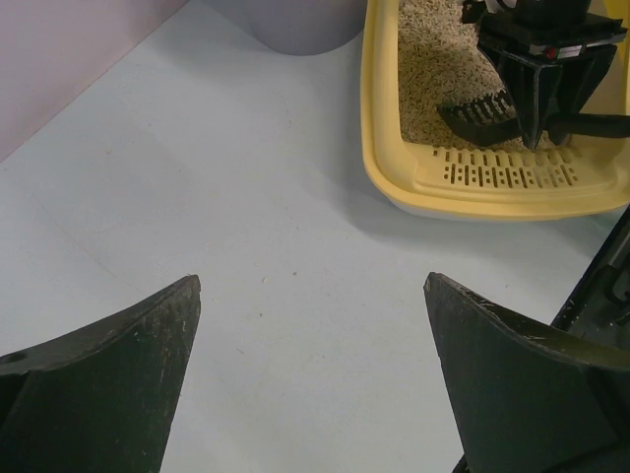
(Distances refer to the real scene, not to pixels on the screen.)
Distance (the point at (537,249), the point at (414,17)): 34 cm
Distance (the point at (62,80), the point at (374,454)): 65 cm
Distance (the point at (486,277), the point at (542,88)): 19 cm
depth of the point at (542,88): 32 cm
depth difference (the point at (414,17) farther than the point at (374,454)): 14 cm
